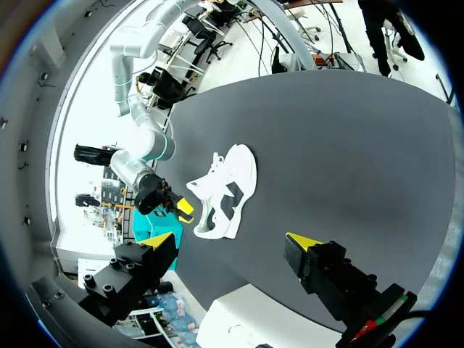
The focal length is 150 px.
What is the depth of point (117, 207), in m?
2.421
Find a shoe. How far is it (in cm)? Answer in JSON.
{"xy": [225, 190], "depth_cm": 40.3}
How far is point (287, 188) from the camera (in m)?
0.364
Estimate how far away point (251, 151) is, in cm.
46.0
